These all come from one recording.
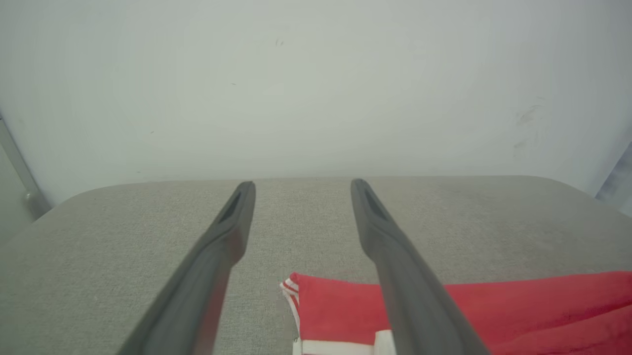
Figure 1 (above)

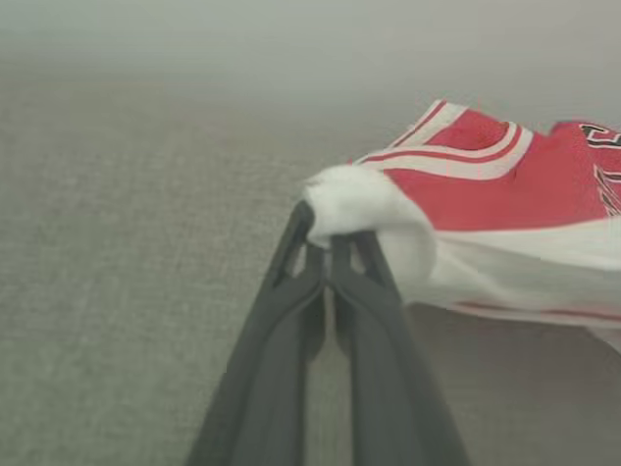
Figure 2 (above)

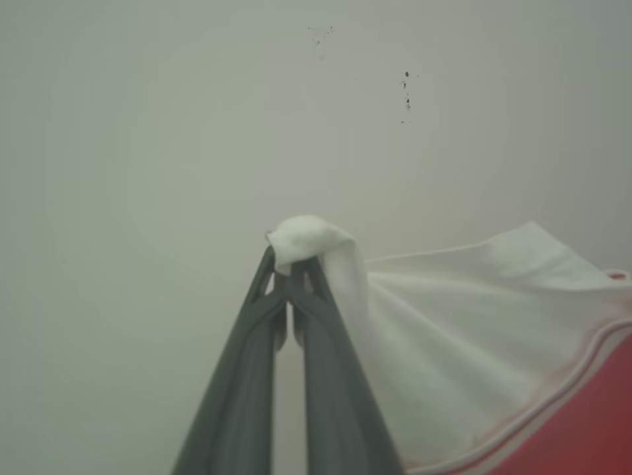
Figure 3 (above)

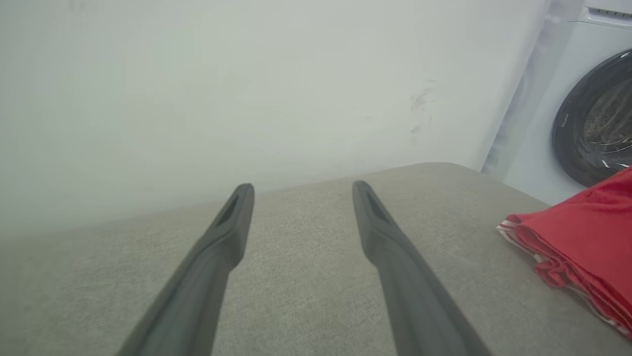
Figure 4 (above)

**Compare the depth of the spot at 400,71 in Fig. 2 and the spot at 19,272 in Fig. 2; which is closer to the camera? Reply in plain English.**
the spot at 19,272 in Fig. 2

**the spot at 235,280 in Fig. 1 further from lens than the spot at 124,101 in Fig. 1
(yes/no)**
no

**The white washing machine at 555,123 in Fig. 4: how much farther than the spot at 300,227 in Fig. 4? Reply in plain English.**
515 mm farther.

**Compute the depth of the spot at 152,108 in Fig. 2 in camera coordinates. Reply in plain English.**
The camera is 294 mm from the spot at 152,108 in Fig. 2.

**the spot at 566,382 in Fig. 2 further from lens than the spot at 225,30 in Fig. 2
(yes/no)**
no

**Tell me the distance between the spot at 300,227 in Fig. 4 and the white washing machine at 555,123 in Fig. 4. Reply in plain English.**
It comes to 1024 mm.

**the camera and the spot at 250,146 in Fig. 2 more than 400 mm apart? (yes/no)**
no

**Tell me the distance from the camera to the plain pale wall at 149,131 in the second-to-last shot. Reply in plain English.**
Somewhere near 354 mm.

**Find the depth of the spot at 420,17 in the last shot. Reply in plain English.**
It's 593 mm away.

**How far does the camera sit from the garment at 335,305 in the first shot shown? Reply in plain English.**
The camera is 241 mm from the garment at 335,305 in the first shot shown.

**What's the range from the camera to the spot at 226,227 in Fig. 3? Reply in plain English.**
It's about 375 mm away.

